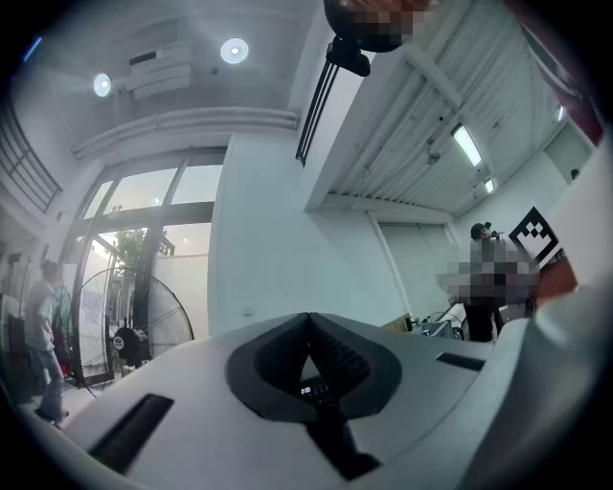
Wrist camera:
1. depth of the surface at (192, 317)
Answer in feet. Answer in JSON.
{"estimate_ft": 4.4}
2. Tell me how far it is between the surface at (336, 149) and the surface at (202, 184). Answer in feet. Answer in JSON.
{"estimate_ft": 7.8}
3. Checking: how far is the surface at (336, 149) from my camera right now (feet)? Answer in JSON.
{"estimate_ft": 4.1}
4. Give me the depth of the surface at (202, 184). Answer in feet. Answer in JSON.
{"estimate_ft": 7.2}
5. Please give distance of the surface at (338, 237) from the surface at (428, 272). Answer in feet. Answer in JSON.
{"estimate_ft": 7.5}
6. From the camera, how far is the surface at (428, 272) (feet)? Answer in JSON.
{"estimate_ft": 8.2}
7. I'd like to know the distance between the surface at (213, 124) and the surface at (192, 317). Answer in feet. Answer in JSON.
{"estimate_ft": 12.6}
